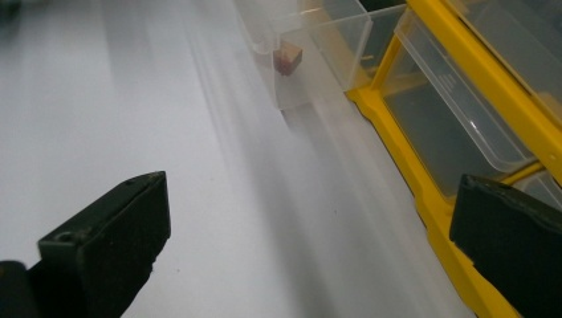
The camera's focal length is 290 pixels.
1. Is pixel 39,107 farther from the camera than pixel 339,285?
Yep.
2. Tell me how far it is between pixel 540,276 and pixel 112,105.
Around 309 mm.
3. Quick one: depth of pixel 540,276?
I'd estimate 65 mm.
4. I need to know which of pixel 264,210 and pixel 112,105 is farther from the camera.
Looks like pixel 112,105.
